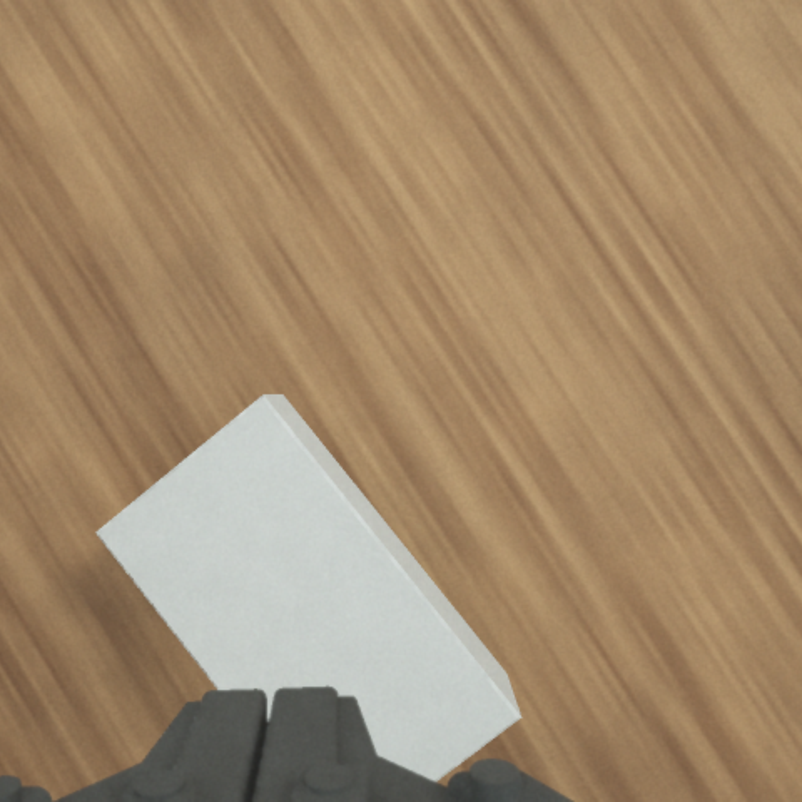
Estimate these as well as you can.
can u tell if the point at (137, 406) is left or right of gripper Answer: left
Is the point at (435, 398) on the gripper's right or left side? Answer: right
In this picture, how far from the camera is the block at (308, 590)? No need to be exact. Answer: 6 in
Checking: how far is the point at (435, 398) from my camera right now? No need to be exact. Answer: 7 in
